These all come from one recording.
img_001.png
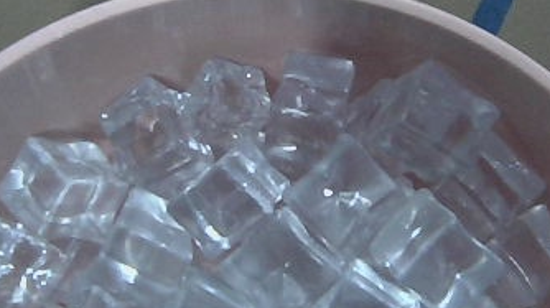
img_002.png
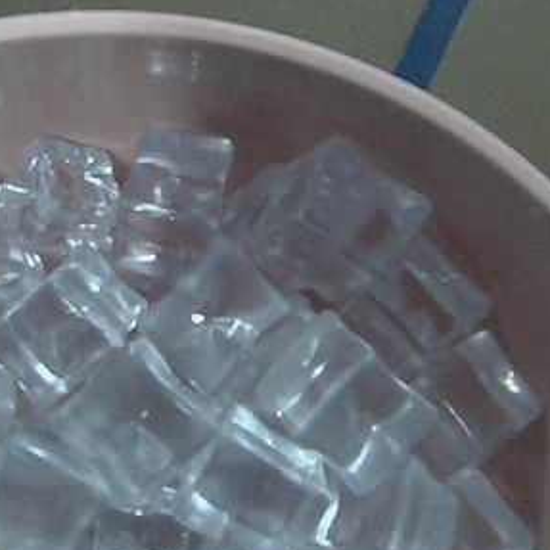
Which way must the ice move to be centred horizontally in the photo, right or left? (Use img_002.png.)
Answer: right
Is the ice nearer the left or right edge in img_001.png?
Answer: left
